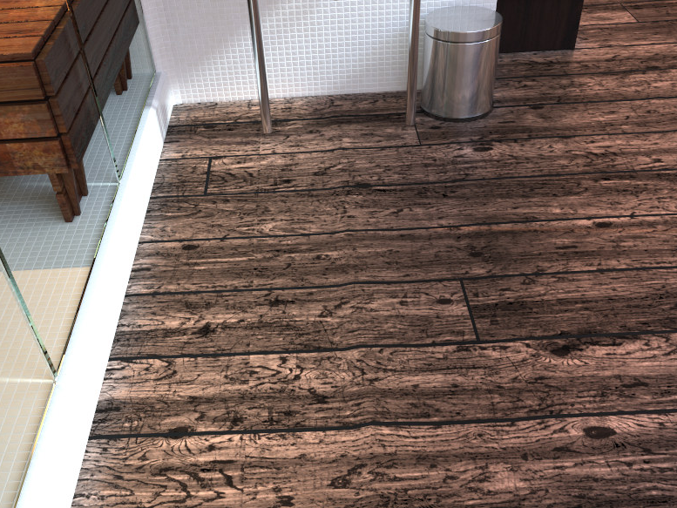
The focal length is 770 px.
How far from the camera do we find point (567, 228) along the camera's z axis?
6.16 ft

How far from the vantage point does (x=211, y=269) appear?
1788 millimetres

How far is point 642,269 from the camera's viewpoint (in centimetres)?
174

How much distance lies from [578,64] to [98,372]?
1.92m

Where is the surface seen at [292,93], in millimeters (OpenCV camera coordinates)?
(-151, -520, 2512)

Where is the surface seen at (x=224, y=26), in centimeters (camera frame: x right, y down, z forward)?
(-35, -69, 235)

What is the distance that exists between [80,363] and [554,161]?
137cm

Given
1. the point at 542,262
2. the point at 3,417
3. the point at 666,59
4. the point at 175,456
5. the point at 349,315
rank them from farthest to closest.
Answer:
the point at 666,59 > the point at 542,262 > the point at 349,315 > the point at 175,456 > the point at 3,417

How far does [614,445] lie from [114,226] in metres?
1.12

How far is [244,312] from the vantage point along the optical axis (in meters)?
1.67

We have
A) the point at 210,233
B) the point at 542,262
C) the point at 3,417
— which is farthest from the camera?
the point at 210,233

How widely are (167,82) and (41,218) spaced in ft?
4.02

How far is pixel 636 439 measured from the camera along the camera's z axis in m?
1.37

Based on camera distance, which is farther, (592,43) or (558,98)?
(592,43)

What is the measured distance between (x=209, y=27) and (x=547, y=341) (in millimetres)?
1421

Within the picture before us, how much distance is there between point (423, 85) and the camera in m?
2.34

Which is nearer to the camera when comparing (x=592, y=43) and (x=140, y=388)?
(x=140, y=388)

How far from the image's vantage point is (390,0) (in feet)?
7.66

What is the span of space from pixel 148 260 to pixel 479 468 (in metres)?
0.92

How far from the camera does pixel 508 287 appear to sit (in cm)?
171

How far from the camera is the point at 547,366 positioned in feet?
4.98

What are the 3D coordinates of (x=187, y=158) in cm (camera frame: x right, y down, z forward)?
(-44, -28, 222)
